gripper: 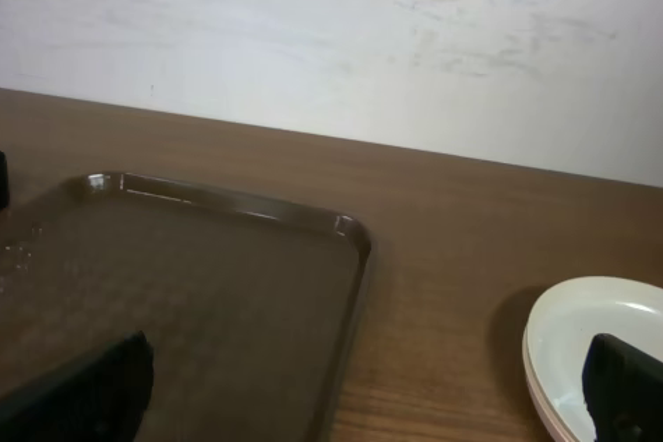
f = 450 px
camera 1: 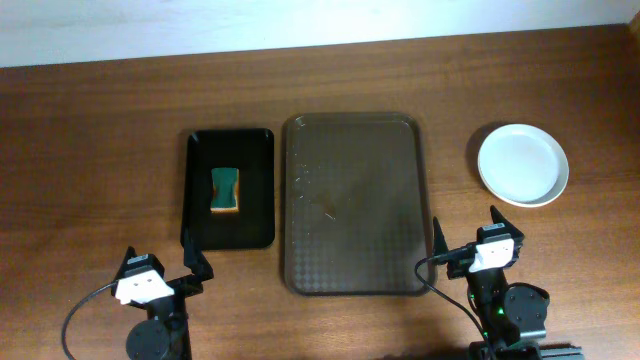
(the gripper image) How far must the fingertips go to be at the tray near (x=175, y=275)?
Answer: Roughly 11.8 inches.
